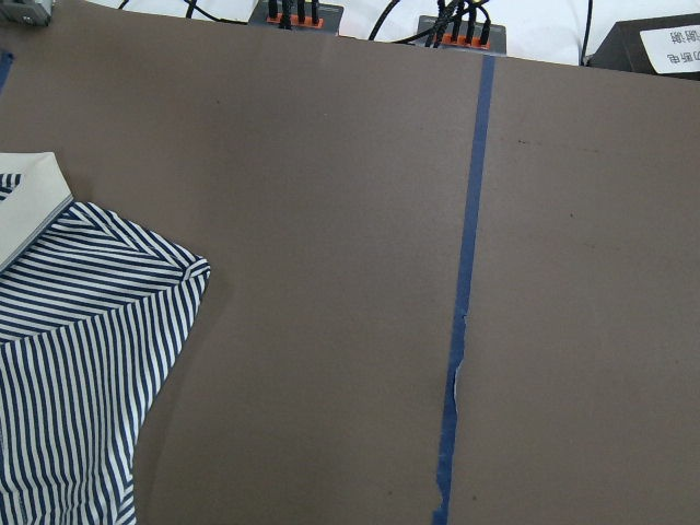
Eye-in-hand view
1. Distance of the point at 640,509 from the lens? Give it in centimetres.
The depth is 32.6 centimetres.
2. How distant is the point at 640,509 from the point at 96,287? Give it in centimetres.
It's about 40.2 centimetres.
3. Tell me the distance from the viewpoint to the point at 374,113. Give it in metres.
About 0.411 metres from the camera.
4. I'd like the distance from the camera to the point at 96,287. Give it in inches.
Depth: 14.5 inches.
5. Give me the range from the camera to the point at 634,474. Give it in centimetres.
About 33.3 centimetres from the camera.
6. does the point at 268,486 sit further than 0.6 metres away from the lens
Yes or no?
no
